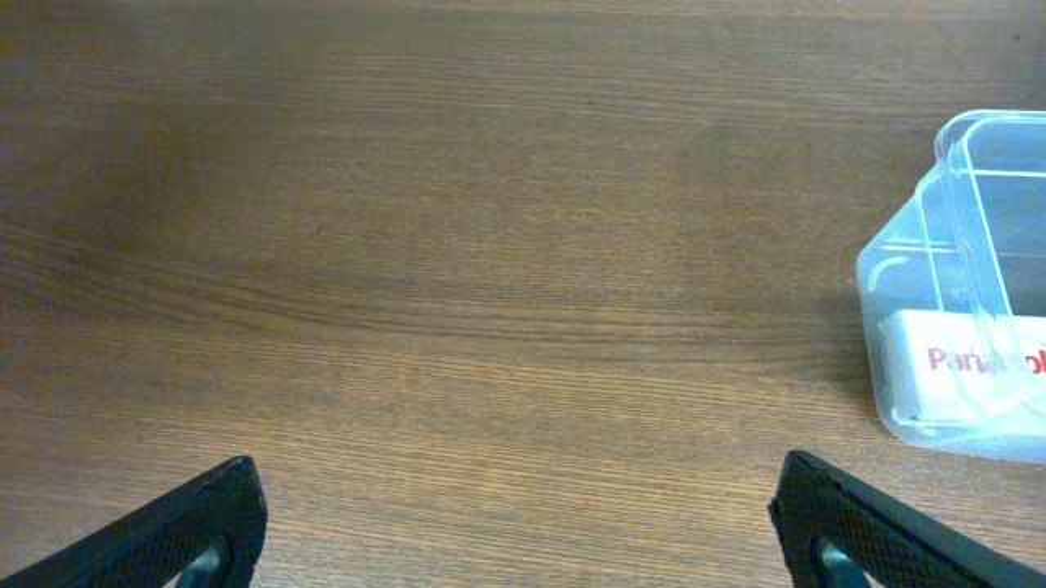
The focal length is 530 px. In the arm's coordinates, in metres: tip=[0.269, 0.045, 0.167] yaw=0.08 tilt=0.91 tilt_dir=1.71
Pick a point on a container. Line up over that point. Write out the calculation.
Container: at (953, 358)
Spot straight below the gripper: (547, 526)
Gap right in the image ≈ 0.194 m
Gap up in the image ≈ 0.072 m
Image right, in the arm's axes = (cos(yaw), sin(yaw)) = (cos(0.08), sin(0.08)) = (0.997, 0.080)
Image up, in the arm's axes = (-sin(yaw), cos(yaw)) = (-0.080, 0.997)
Move = gap right * image right + gap up * image up = 0.194 * (0.997, 0.080) + 0.072 * (-0.080, 0.997) = (0.188, 0.087) m
New position = tip + move = (0.269, 0.045) + (0.188, 0.087) = (0.457, 0.132) m
Length of the move = sqrt(0.188^2 + 0.087^2) = 0.207 m
Lined up to begin with (within 0.02 m)? 0.207 >= 0.02, so no
